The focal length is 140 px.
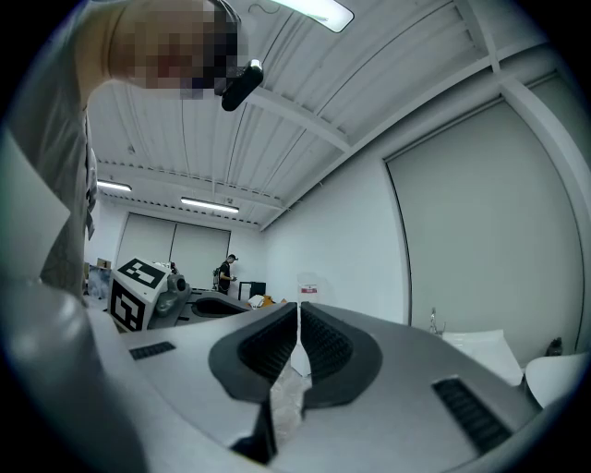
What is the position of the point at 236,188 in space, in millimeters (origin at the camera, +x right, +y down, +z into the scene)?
(-1233, -961, 2665)

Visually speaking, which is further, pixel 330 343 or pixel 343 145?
pixel 343 145

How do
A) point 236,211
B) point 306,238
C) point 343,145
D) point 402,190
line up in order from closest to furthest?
1. point 402,190
2. point 343,145
3. point 306,238
4. point 236,211

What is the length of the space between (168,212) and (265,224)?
3.28m

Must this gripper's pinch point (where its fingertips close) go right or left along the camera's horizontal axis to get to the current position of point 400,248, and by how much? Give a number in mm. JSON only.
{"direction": "right", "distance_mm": 893}

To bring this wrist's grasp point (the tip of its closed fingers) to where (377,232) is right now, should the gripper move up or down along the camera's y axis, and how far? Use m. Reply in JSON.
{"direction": "up", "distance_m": 0.086}

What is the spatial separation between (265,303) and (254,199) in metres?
2.38

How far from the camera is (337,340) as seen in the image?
67mm

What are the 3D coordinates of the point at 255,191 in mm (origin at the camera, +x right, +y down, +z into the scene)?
(-874, -925, 2802)

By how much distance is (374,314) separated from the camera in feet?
3.58

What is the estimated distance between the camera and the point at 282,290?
2.87 meters

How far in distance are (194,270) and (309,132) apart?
4656 mm

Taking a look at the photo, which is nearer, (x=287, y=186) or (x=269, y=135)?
(x=269, y=135)

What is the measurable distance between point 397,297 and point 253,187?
2.84 metres

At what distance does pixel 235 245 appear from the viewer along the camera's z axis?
436.4 cm

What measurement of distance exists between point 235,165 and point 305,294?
2213mm

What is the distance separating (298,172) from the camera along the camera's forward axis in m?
2.22

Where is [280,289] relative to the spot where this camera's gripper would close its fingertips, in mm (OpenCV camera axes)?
(-361, 1135, 2848)

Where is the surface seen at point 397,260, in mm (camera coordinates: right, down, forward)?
(849, 206, 1026)

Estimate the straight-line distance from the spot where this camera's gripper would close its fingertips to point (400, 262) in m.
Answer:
1.26

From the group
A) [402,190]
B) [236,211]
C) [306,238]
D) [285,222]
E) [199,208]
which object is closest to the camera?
[402,190]

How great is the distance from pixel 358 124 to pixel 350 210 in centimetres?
104.4

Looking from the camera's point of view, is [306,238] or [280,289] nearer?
[306,238]

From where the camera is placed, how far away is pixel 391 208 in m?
1.15

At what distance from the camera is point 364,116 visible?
1195 mm

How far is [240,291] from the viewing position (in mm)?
3327

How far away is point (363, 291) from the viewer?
1.26 meters
